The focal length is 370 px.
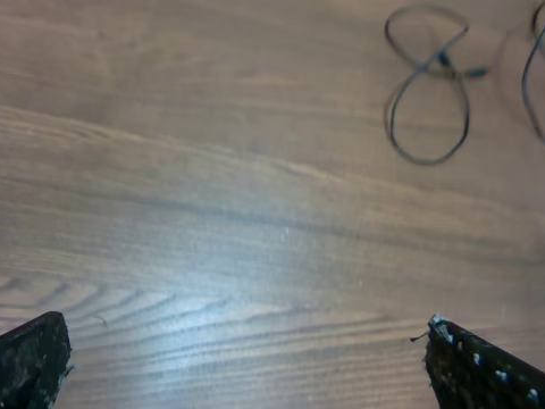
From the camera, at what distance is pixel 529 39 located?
71.7 cm

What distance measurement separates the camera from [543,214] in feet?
1.799

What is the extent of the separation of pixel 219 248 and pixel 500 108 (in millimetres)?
524

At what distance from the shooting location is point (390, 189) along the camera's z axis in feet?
1.537

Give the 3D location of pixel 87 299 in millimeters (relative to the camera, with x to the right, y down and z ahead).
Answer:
(-159, 82, 308)

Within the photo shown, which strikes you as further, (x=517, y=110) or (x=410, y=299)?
(x=517, y=110)

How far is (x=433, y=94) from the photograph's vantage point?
0.566 m

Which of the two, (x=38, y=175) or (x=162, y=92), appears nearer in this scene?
(x=38, y=175)

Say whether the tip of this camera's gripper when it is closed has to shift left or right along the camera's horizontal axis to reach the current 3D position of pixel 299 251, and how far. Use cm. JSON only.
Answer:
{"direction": "right", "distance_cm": 3.4}

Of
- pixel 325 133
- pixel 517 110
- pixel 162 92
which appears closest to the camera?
pixel 162 92

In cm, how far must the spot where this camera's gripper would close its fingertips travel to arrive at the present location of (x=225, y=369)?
26.0

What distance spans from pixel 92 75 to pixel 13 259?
0.207 meters

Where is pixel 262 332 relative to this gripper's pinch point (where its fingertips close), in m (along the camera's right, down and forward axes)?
(-0.004, 0.087, 0.255)

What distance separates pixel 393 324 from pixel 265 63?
0.349 meters

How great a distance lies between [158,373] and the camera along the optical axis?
0.307 metres

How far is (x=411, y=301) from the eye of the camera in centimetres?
41.8

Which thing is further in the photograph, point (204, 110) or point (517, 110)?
point (517, 110)

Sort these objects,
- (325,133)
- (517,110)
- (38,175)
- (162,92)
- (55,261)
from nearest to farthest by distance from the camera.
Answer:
1. (55,261)
2. (38,175)
3. (162,92)
4. (325,133)
5. (517,110)

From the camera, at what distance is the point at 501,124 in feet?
1.949

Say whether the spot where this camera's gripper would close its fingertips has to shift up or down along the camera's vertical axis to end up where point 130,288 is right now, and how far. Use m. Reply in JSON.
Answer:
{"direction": "down", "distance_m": 0.041}

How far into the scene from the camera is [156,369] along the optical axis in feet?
1.008

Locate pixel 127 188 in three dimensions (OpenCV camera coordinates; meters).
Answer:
(-0.143, -0.016, 0.355)

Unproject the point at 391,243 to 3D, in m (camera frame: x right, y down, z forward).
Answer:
(0.138, 0.046, 0.438)

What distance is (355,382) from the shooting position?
1.191 ft

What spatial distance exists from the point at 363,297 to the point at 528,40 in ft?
2.120

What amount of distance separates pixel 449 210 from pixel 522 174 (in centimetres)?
17.3

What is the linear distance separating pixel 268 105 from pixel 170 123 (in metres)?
0.123
